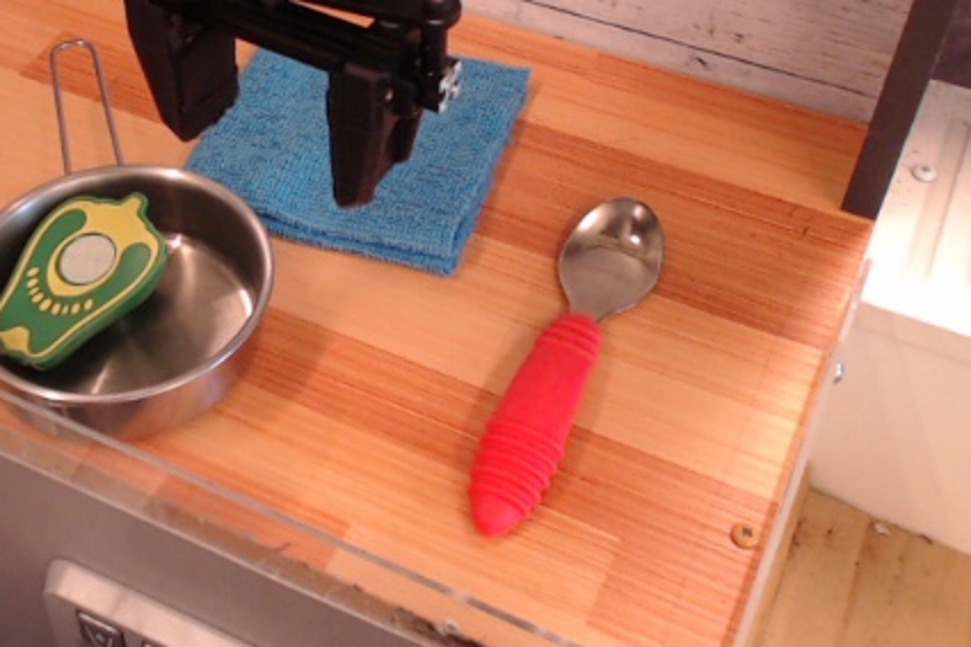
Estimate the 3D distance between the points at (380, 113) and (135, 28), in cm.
7.4
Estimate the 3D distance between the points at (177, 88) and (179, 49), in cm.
1.2
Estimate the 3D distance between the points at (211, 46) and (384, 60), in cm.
7.0
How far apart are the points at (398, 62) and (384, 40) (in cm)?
0.6
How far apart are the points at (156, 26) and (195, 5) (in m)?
0.011
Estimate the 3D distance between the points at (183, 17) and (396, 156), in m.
0.068
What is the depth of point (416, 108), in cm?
36.0
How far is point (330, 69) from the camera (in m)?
0.348
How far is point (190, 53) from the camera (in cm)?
37.4
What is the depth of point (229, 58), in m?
0.393
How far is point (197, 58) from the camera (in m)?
0.378
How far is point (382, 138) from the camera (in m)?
0.341
